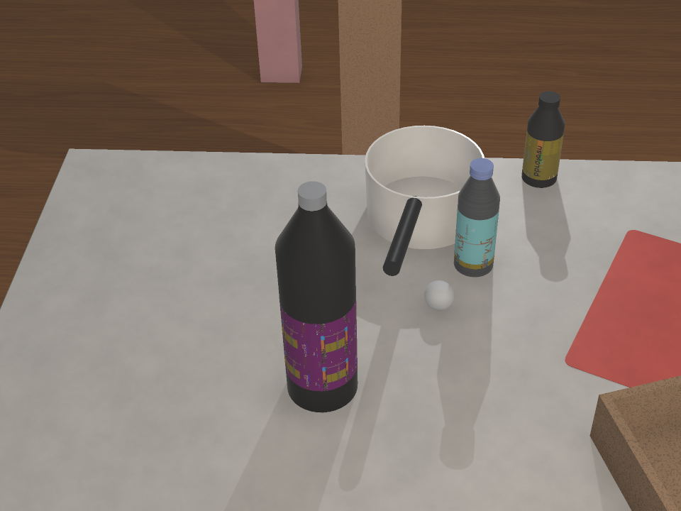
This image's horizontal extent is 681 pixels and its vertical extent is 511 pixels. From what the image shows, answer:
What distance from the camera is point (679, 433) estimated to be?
122.4 cm

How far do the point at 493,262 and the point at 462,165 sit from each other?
181 millimetres

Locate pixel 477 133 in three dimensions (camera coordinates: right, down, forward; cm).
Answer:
(39.1, -34.9, 296.8)

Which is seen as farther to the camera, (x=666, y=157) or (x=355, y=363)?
(x=666, y=157)

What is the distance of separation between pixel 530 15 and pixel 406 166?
204.7 cm

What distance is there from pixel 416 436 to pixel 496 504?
12.8 cm

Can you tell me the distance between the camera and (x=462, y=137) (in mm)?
1518

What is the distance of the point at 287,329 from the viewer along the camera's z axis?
1192mm

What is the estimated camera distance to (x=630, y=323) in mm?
1360

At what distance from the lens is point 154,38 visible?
3393 millimetres

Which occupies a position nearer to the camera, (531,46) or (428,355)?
(428,355)

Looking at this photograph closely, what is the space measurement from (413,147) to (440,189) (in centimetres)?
7.7

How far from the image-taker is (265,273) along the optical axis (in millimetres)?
1449

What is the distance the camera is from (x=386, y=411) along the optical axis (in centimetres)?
126.4

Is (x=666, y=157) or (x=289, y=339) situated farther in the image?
(x=666, y=157)

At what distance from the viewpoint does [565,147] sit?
2.909 m

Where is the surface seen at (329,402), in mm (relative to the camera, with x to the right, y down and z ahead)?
(-13, 177, 1254)

